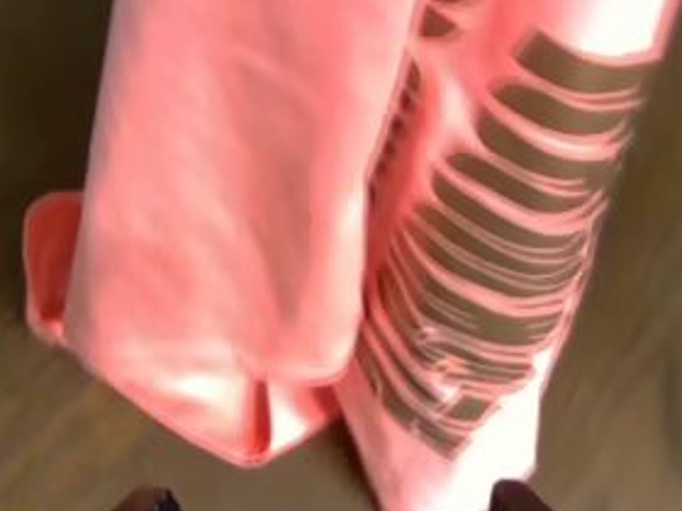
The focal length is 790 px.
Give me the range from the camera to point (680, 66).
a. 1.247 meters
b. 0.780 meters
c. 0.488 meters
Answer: c
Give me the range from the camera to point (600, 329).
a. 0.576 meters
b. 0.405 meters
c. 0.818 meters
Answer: b
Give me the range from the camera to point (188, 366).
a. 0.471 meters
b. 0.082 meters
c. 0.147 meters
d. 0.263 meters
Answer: d
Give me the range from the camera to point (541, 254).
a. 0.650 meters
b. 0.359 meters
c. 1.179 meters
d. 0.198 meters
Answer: d
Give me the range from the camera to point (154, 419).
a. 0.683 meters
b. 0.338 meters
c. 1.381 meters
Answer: b
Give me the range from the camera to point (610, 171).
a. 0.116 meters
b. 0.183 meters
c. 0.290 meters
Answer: b
